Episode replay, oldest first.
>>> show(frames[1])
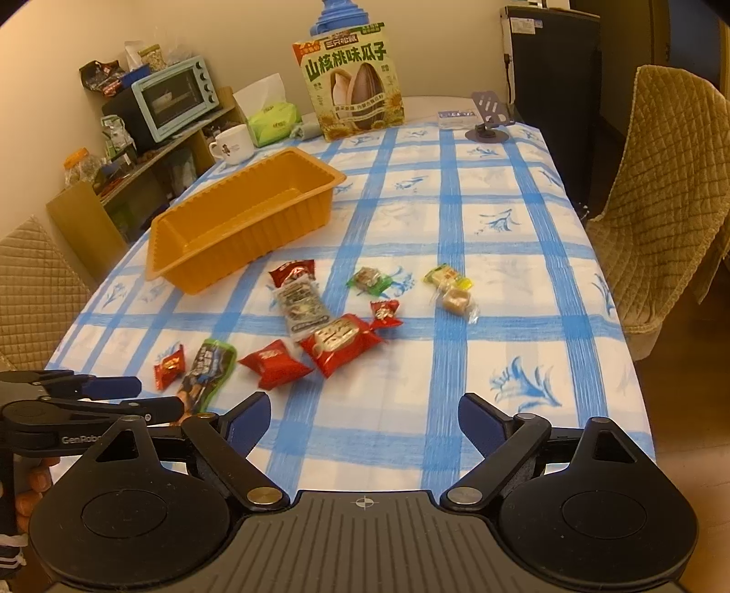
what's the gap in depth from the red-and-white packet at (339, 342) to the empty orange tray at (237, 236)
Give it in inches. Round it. 4
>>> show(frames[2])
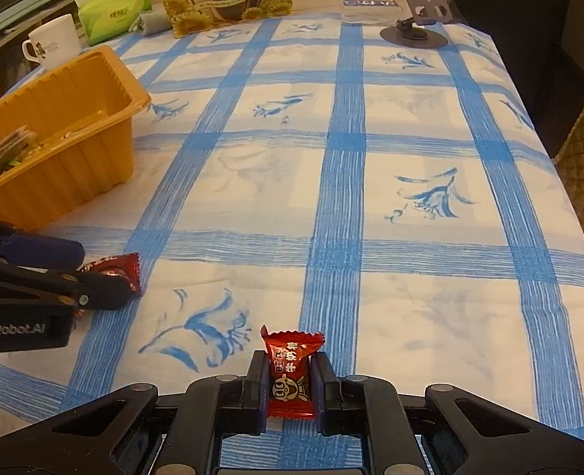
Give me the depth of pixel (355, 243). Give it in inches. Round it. 9
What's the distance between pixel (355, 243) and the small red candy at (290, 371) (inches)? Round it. 4
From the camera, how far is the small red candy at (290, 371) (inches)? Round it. 5
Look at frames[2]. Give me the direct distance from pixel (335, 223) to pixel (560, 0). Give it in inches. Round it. 35
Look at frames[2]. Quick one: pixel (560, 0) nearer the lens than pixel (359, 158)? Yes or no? No
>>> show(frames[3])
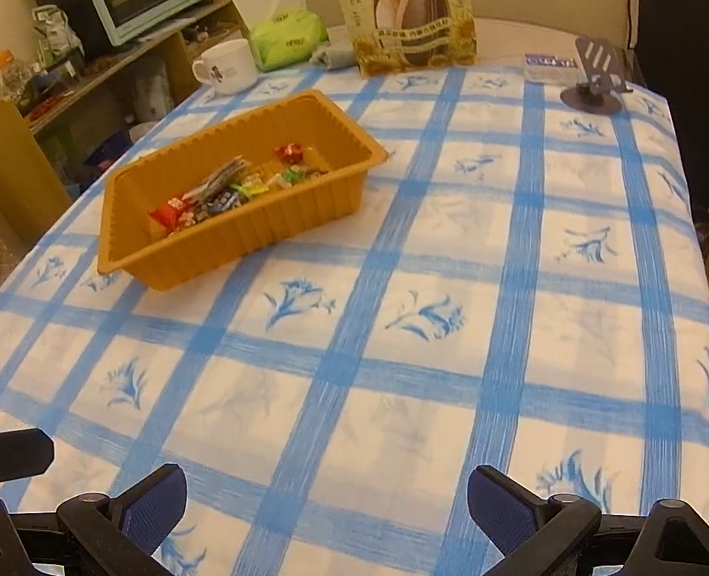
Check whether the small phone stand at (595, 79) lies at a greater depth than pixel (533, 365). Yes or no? Yes
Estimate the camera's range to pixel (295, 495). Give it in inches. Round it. 11
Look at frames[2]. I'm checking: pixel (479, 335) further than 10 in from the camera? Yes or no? No
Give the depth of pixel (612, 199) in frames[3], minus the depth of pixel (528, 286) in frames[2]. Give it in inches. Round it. 10
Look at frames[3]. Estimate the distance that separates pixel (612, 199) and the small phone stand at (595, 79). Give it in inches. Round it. 8
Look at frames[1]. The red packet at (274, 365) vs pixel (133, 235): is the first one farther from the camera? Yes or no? No
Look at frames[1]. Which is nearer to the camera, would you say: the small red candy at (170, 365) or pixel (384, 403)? pixel (384, 403)
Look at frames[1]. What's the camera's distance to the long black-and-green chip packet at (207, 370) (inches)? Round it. 12
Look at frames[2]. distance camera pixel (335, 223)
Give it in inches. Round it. 9
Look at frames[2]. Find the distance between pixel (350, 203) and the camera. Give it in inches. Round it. 9
